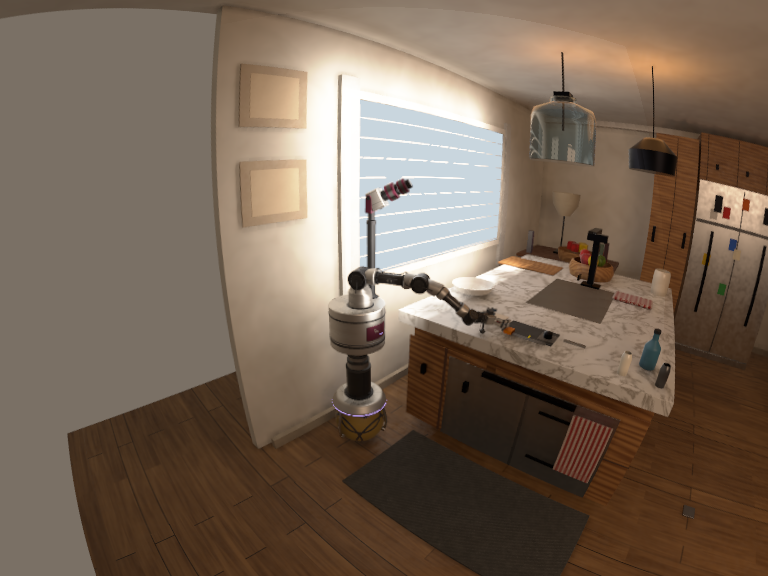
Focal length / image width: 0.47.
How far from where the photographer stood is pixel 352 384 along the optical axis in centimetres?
221.9

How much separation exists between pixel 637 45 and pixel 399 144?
6.126ft

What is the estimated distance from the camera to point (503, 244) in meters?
4.277

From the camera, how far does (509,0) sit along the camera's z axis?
1.335 m

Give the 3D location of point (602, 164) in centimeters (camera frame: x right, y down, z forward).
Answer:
(318.4, -180.0, 432.4)

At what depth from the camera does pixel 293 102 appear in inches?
72.06

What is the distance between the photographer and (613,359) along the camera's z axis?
1.638 metres

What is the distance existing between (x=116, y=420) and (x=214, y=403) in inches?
36.20

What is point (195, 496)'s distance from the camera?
5.742 feet

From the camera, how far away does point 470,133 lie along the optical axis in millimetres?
3226

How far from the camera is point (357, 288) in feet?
6.580

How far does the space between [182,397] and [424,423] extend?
2.087 meters

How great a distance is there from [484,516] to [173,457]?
2.097m

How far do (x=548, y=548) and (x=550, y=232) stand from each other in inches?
185.72

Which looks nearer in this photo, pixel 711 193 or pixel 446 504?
pixel 446 504

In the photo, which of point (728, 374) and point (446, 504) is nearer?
point (446, 504)

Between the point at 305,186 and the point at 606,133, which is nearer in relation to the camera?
the point at 305,186

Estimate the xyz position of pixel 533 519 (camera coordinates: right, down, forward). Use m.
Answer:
(0.868, 1.344, 1.648)

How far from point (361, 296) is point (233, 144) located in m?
1.098

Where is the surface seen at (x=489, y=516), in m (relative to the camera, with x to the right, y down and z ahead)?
(0.609, 1.319, 1.711)

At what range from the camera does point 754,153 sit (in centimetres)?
229.8

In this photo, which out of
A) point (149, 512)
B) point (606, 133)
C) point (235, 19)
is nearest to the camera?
point (235, 19)

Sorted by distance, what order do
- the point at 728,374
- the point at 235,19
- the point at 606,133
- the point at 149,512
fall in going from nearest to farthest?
the point at 235,19, the point at 149,512, the point at 728,374, the point at 606,133
